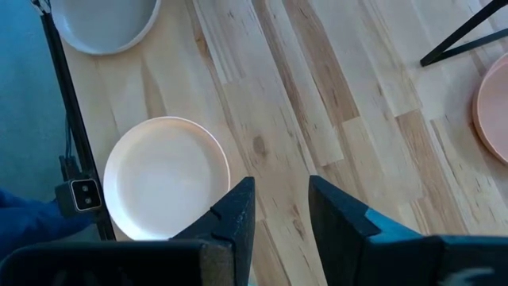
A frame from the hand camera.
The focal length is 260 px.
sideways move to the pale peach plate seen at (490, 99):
0.317 m right
